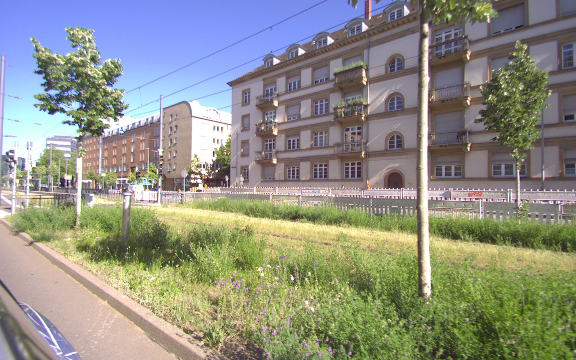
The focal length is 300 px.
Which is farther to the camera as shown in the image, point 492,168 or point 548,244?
point 492,168

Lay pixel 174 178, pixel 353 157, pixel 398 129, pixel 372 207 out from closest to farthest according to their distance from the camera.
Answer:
1. pixel 372 207
2. pixel 398 129
3. pixel 353 157
4. pixel 174 178

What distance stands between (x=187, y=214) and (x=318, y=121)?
57.3ft

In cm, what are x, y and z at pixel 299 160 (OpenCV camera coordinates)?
(169, -185, 3138)

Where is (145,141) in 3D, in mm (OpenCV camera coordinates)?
(-35642, -9399, 77533)

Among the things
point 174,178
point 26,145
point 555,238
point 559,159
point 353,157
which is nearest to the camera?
point 555,238

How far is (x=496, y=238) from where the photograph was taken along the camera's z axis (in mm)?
8820

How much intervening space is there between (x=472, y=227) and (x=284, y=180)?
24306mm

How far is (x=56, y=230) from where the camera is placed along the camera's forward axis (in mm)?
7328

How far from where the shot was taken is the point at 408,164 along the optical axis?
23781 millimetres

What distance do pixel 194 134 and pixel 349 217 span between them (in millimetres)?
55224

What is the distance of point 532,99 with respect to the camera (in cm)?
1003

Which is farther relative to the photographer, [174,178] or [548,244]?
[174,178]

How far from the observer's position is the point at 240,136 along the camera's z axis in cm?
3824

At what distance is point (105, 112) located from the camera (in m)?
8.92

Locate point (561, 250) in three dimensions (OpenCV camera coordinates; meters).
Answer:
(7.18, 1.79, 7.72)

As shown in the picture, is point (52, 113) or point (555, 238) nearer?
point (555, 238)

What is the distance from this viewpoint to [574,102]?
58.0ft

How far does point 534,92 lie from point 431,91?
10335 mm

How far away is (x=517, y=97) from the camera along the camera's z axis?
9.23 m

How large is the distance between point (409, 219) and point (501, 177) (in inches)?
519

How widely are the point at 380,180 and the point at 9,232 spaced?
2322cm

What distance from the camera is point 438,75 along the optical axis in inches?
97.8
